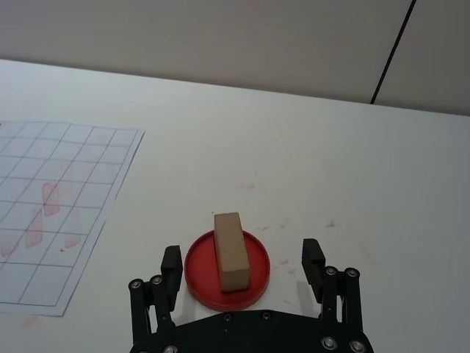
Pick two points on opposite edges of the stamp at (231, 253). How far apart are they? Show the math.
Actual size ≈ 6.2 cm
Edge pixels: (227, 213), (236, 291)
Size in pixels = √((236 - 227)² + (291 - 213)²) = 79 px
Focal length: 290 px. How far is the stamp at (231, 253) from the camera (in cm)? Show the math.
Distance = focal length · actual size / size in pixels = 290 · 6.2 / 79 = 22.8 cm
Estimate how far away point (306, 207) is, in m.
0.30
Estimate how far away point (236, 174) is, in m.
0.32
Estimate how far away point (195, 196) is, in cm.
29.7
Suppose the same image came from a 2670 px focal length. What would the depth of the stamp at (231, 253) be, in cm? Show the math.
Distance = focal length · actual size / size in pixels = 2670 · 6.2 / 79 = 209.5 cm
